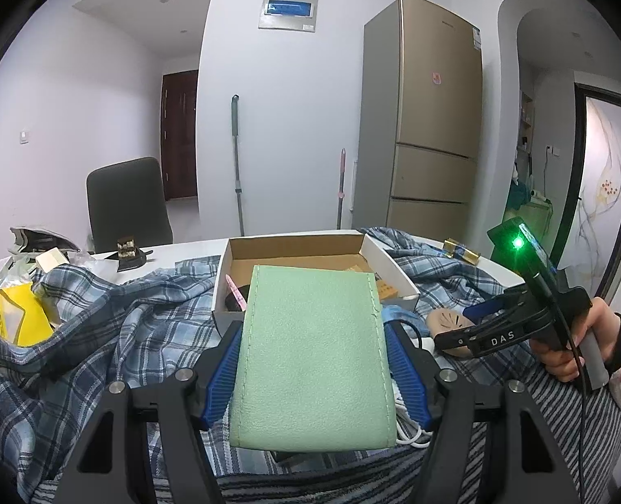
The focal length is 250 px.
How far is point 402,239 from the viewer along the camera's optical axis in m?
0.51

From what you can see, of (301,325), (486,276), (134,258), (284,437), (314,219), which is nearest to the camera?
(284,437)

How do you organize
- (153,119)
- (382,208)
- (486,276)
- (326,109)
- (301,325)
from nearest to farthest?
(301,325)
(486,276)
(382,208)
(326,109)
(153,119)

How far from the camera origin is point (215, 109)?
1.15 meters

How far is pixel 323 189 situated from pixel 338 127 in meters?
0.39

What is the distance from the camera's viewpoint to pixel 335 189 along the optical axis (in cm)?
150.5

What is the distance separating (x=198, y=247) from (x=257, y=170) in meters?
1.00

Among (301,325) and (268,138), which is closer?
(301,325)

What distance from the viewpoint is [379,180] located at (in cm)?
118.2

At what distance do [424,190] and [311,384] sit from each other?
3.836 ft

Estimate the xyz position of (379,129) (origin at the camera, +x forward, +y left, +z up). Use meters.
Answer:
(1.108, -0.340, 0.613)

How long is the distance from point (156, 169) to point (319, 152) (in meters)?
0.90

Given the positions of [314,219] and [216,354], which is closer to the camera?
[216,354]

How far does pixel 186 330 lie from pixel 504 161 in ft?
5.83

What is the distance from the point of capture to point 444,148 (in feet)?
3.24

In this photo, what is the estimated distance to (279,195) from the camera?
1.45m

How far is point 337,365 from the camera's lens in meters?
0.10

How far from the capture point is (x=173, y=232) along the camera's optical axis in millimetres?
2581

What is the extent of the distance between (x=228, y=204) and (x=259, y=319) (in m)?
1.40

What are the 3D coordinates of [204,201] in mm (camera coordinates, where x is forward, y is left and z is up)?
(1362, 622, 299)

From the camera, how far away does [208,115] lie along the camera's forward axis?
1.16m

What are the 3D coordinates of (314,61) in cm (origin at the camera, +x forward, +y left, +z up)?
(113.2, -1.4, 109.9)

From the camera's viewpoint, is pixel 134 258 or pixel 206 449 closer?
pixel 206 449
